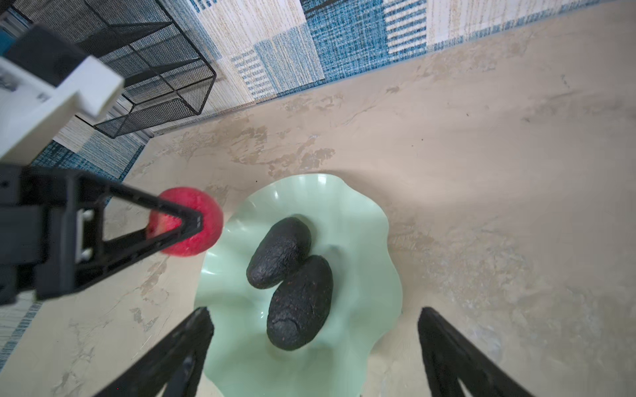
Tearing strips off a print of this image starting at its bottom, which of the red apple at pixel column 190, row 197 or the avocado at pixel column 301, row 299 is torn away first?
the avocado
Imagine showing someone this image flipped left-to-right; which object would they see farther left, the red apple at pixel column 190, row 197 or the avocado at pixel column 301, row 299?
the avocado
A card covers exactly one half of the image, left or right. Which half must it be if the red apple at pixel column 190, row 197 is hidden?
left
